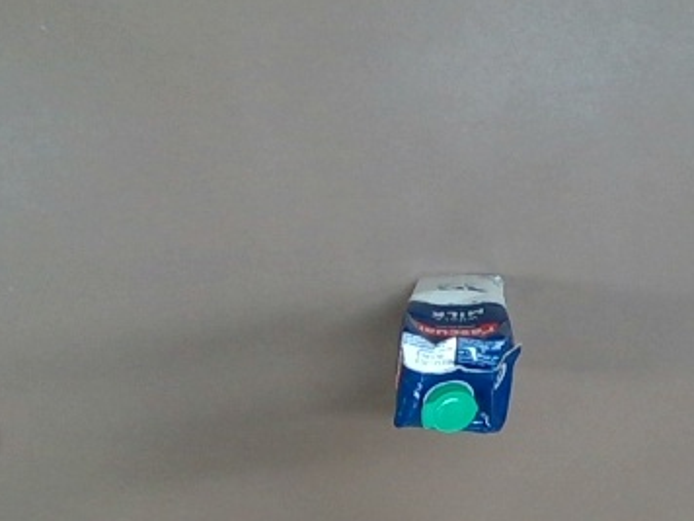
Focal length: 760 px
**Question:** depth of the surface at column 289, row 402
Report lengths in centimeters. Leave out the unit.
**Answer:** 67.8

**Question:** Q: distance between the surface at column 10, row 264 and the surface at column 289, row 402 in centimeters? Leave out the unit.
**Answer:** 27.1

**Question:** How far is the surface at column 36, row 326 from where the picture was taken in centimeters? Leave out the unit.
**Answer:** 69.9

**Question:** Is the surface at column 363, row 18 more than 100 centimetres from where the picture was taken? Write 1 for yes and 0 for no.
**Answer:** 0

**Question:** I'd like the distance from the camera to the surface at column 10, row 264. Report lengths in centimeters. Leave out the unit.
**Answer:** 69.4

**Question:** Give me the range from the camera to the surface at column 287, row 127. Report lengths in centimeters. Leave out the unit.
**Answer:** 64.7

